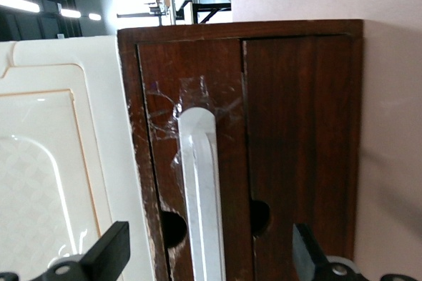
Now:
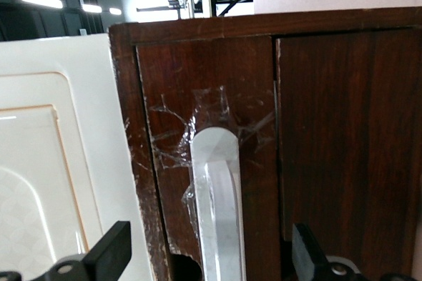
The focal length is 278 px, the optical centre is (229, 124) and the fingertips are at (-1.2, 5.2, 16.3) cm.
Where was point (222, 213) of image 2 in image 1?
[203, 176]
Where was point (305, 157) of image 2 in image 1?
[267, 132]
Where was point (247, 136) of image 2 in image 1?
[221, 114]
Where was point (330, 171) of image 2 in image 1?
[287, 144]
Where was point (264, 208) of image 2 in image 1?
[236, 173]
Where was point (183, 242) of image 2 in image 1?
[172, 200]
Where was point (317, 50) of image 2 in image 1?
[274, 50]
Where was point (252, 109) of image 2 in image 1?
[225, 94]
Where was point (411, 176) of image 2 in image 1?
[350, 148]
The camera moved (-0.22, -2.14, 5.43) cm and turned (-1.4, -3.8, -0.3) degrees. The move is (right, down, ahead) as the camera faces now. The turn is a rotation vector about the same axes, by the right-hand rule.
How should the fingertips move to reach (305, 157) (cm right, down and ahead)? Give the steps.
Same point in image 1: (267, 132)
Lens distortion: small
With the camera's turn undone = (267, 132) rotated by (1.4, 3.8, 0.3) degrees = (286, 126)
Shift in y = 126 − 157 = -31 px
Pixels from centre = 126 − 124 = 2 px
Depth = (focal length × move down − pixels from centre × move ahead) / shift = (278 × (-2.14) − 2 × 5.43) / (-31) = (-594.92 − 10.86) / (-31) = -605.78 / (-31) = 19.5 cm
Right of the camera = (x − centre x) × depth / focal length = (305 − 229) × 19.5 / 278 = 5.3 cm
Down from the camera = (y − centre y) × depth / focal length = (157 − 124) × 19.5 / 278 = 2.3 cm
From the fingertips = (right, down, depth) − fingertips = (5.3, 2.3, 19.5) − (-1.2, 5.2, 16.3) = (6.5, -2.9, 3.2) cm
Would closing now pinch that exact spot? no
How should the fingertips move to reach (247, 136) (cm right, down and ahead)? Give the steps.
Same point in image 1: (221, 114)
Lens distortion: small
With the camera's turn undone = (221, 114) rotated by (1.4, 3.8, 0.3) degrees = (240, 107)
Shift in y = 107 − 136 = -29 px
Pixels from centre = 107 − 124 = -17 px
Depth = (focal length × move down − pixels from centre × move ahead) / shift = (278 × (-2.14) − (-17) × 5.43) / (-29) = (-594.92 − (-92.31)) / (-29) = -502.61 / (-29) = 17.3 cm
Right of the camera = (x − centre x) × depth / focal length = (247 − 229) × 17.3 / 278 = 1.1 cm
Down from the camera = (y − centre y) × depth / focal length = (136 − 124) × 17.3 / 278 = 0.7 cm
From the fingertips = (right, down, depth) − fingertips = (1.1, 0.7, 17.3) − (-1.2, 5.2, 16.3) = (2.3, -4.5, 1.0) cm
Would closing now pinch that exact spot? no
